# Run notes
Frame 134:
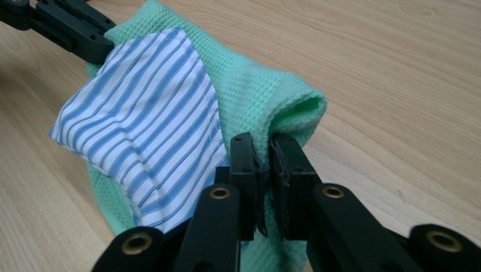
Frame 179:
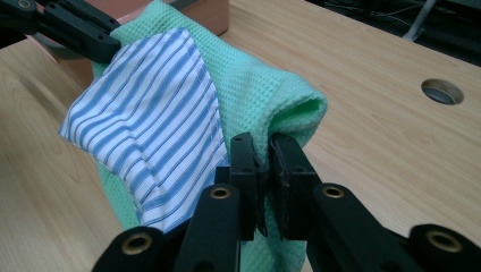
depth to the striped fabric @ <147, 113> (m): 0.150
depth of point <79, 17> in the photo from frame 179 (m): 0.155
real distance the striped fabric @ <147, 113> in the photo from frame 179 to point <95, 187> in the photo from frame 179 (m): 0.153
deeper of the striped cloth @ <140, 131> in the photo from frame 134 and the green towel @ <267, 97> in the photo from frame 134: striped cloth
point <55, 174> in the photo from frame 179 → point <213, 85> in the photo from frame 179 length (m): 0.229
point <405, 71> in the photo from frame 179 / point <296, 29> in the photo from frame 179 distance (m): 0.180
